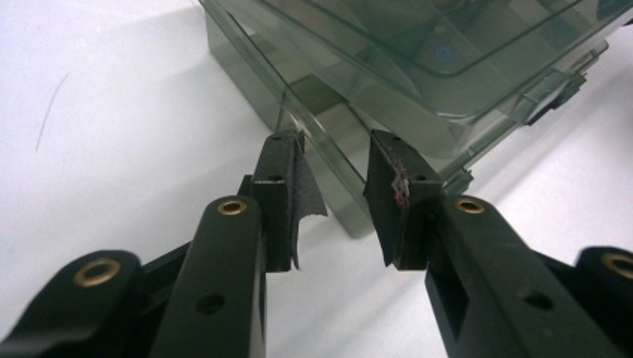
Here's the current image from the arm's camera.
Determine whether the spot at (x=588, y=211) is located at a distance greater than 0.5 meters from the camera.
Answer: No.
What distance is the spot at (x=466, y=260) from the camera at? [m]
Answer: About 0.064 meters.
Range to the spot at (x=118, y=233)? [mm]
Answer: Its depth is about 167 millimeters.
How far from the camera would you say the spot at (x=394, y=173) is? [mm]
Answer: Around 91 millimeters.
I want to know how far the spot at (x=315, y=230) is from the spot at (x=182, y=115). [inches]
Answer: Roughly 4.4 inches.
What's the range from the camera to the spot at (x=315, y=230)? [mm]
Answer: Close to 206 millimeters.
